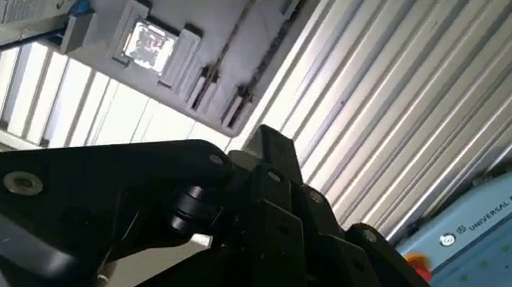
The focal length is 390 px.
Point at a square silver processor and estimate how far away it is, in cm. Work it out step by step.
Location: (149, 48)
Opposite edges: (129, 37), (169, 57)
Size in pixels = sqrt((169 - 129)**2 + (57 - 37)**2) = 45 px
Real size ~ 3.6 cm
Distance from the camera = focal length * real size / size in pixels = 390 * 3.6 / 45 = 31.2 cm
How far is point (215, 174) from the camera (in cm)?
10.9
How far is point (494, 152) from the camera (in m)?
0.40
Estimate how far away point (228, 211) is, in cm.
11.2
